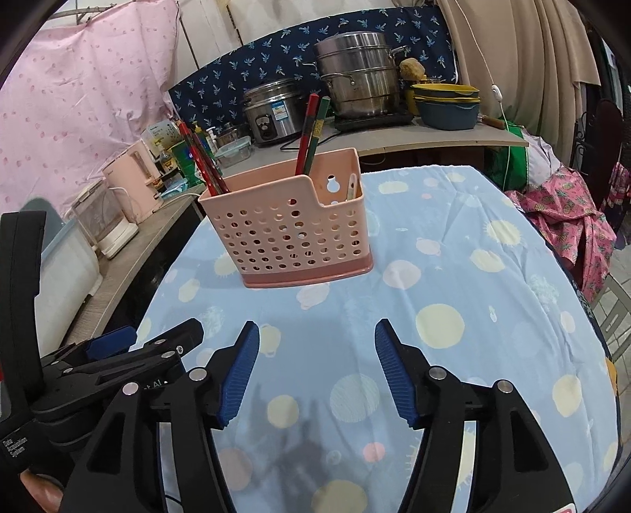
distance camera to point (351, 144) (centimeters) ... 65
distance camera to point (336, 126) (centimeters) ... 74
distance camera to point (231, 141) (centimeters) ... 99
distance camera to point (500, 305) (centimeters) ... 22
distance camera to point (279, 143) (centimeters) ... 89
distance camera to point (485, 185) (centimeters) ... 39
